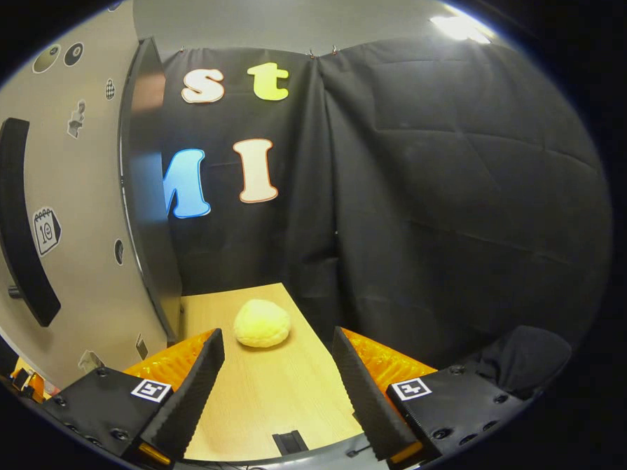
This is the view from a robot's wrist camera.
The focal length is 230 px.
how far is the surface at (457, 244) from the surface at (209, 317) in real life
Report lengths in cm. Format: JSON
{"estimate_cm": 91}
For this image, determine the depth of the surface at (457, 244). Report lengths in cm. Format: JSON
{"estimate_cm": 62}
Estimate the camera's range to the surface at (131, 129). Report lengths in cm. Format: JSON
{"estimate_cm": 25}
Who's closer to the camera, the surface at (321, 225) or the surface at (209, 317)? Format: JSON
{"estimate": "surface at (209, 317)"}
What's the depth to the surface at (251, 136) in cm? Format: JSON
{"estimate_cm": 86}
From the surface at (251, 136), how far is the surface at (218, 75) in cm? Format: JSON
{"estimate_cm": 40}
